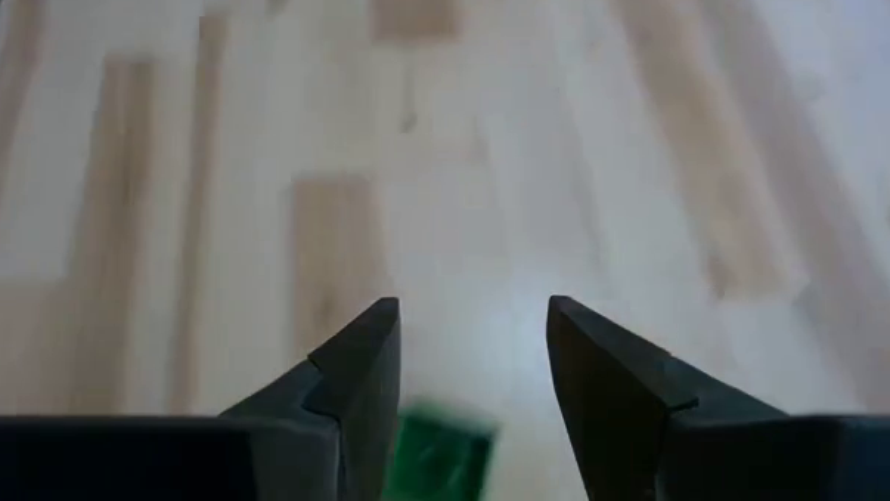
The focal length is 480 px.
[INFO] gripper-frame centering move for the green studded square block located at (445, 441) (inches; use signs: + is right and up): [-0.2, -2.3]
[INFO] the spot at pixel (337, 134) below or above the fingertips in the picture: above
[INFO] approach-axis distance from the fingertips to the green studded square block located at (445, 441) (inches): 0.9
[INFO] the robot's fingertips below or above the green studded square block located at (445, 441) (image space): above
